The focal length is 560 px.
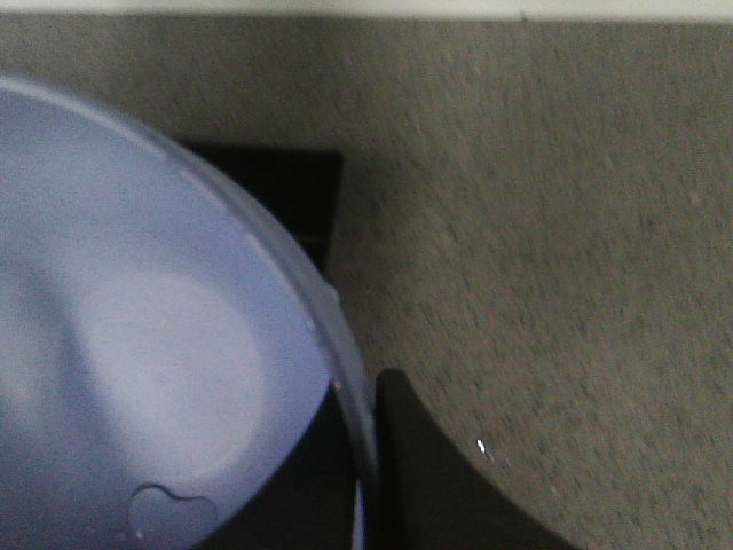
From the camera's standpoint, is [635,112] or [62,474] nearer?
[62,474]

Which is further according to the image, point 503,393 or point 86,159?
point 503,393

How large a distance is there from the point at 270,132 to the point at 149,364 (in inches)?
10.15

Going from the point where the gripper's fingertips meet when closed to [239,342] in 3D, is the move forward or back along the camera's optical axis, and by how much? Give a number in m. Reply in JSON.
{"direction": "forward", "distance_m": 0.024}

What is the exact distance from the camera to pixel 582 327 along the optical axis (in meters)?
0.322

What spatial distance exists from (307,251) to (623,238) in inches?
7.42

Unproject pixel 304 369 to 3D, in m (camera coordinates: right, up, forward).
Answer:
(-0.016, -0.026, 0.135)

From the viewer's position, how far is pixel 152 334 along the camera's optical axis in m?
0.143

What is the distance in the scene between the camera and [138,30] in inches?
16.22

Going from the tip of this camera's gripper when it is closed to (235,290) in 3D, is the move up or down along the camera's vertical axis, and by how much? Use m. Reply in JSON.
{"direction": "up", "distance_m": 0.025}

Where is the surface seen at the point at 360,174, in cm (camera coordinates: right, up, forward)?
(-0.7, 5.7, 36.1)

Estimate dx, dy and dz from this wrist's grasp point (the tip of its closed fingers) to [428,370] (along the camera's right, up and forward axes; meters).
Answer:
(0.033, -0.031, 0.209)

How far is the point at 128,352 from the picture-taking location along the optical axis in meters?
0.144

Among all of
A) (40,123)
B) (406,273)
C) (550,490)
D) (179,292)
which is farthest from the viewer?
(406,273)

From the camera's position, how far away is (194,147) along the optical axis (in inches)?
14.80

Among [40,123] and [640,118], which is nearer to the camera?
[40,123]

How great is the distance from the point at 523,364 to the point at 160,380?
0.228m

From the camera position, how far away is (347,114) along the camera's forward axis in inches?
14.64

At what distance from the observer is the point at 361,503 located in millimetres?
96

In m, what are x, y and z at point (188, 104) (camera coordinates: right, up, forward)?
(-0.126, 0.109, 0.388)

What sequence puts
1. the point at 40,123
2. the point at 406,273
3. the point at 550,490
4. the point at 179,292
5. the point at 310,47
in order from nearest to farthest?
the point at 40,123 → the point at 179,292 → the point at 550,490 → the point at 406,273 → the point at 310,47

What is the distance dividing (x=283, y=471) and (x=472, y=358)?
0.258 meters

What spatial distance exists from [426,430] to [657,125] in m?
0.322

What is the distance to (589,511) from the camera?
11.68 inches

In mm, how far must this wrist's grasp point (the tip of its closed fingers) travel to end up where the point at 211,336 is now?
50

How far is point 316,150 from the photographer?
0.368 m

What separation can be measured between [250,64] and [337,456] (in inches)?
14.16
